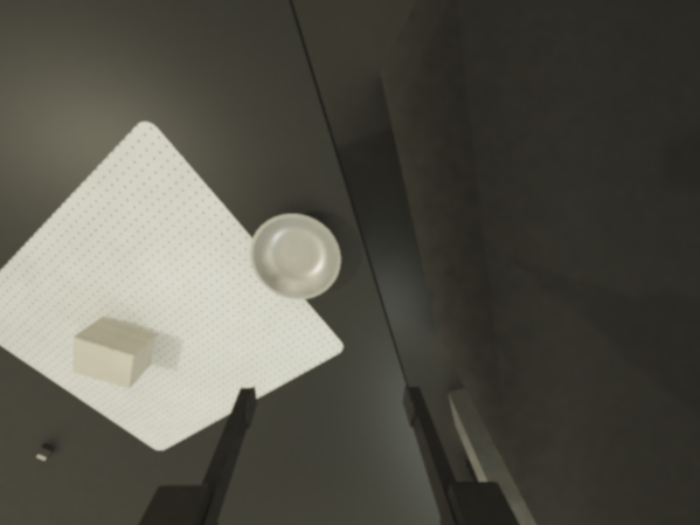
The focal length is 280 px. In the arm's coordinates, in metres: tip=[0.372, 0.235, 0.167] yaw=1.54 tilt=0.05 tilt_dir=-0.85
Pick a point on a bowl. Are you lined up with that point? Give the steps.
Bowl: pixel (295, 256)
Going straight down, the gripper lands at: (335, 278)
Gap right in the picture ≈ -0.041 m
Gap up in the picture ≈ 0.014 m
Picture right, in the arm's axes = (cos(yaw), sin(yaw)) = (cos(1.54), sin(1.54)) = (0.031, 1.000)
Picture up, in the arm's axes = (-sin(yaw), cos(yaw)) = (-1.000, 0.031)
Move = gap right · picture right + gap up · picture up = -0.041 · (0.031, 1.000) + 0.014 · (-1.000, 0.031) = (-0.015, -0.041) m
New position = tip + move = (0.372, 0.235) + (-0.015, -0.041) = (0.357, 0.194) m
Length of the move = √((-0.015)² + (-0.041)²) = 0.044 m
Lined up (within 0.02 m)? 0.044 ≥ 0.02, so no
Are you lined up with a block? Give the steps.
Block: pixel (112, 352)
Going straight down, the gripper lands at: (335, 278)
Gap right in the picture ≈ -0.230 m
Gap up in the picture ≈ -0.082 m
Picture right, in the arm's axes = (cos(yaw), sin(yaw)) = (cos(1.54), sin(1.54)) = (0.031, 1.000)
Picture up, in the arm's axes = (-sin(yaw), cos(yaw)) = (-1.000, 0.031)
Move = gap right · picture right + gap up · picture up = -0.230 · (0.031, 1.000) + (-0.082) · (-1.000, 0.031) = (0.075, -0.233) m
New position = tip + move = (0.372, 0.235) + (0.075, -0.233) = (0.447, 0.002) m
Length of the move = √(0.075² + (-0.233)²) = 0.245 m
Lined up (within 0.02 m)? 0.245 ≥ 0.02, so no
